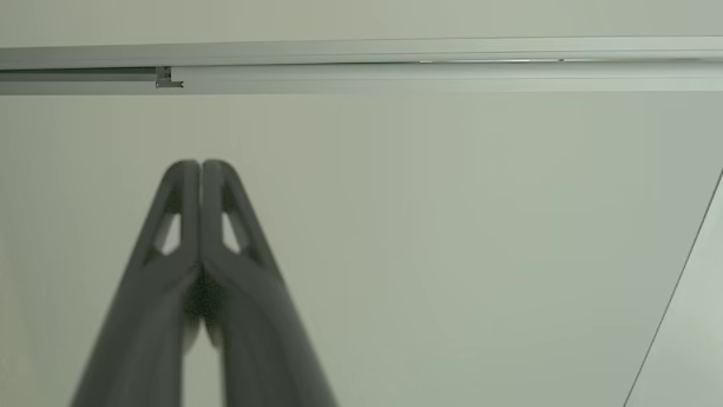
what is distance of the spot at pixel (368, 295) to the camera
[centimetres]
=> 92.9 centimetres.
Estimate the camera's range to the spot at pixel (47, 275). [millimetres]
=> 805 millimetres.
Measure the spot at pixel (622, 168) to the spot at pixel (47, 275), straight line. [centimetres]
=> 83.2 centimetres.
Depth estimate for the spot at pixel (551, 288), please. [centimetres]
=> 98.7 centimetres.
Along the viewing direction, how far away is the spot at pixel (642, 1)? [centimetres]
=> 76.9 centimetres.
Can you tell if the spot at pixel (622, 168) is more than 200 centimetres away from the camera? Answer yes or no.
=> No.
